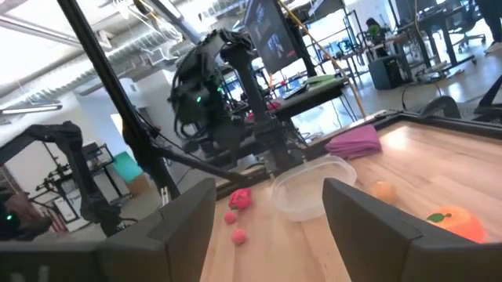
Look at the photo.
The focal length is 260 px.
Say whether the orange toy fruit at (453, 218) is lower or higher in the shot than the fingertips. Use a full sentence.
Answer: The orange toy fruit at (453, 218) is lower in the shot.
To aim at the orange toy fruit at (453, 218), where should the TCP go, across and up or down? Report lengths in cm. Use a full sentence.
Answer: The sideways and vertical offset from the gripper's axis to the orange toy fruit at (453, 218) is 21.7cm to the right and 12.3cm down.
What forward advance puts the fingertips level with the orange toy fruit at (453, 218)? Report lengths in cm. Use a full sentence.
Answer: Depth-wise, along the approach, the orange toy fruit at (453, 218) lies in front of the fingers by 13.7cm.
